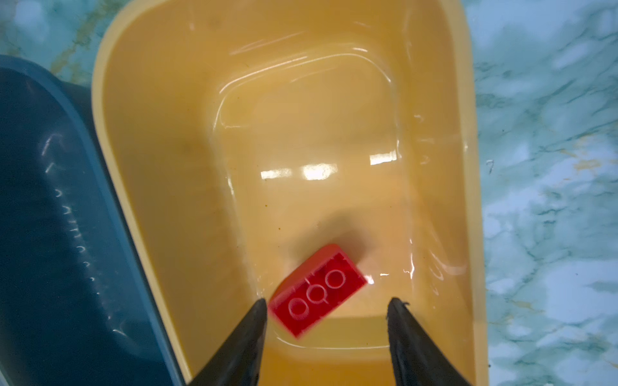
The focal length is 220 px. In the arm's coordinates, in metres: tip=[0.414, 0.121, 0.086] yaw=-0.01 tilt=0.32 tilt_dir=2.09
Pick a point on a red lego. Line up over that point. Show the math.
Red lego: pixel (317, 288)
Spot straight below the gripper: (334, 257)
Offset right in the picture ≈ -0.010 m
Offset up in the picture ≈ -0.018 m
Picture right, in the arm's axes = (cos(yaw), sin(yaw)) = (cos(-0.01), sin(-0.01)) = (1.000, -0.010)
Picture up, in the arm's axes = (-sin(yaw), cos(yaw)) = (0.010, 1.000)
Move = offset right × picture right + offset up × picture up = -0.010 × (1.000, -0.010) + (-0.018) × (0.010, 1.000) = (-0.010, -0.018) m
Goal = tip + move = (0.414, 0.121) + (-0.010, -0.018) = (0.404, 0.103) m
Distance to move = √((-0.010)² + (-0.018)²) = 0.021 m
Lined up before the move (within 0.02 m)? 0.021 ≥ 0.02, so no
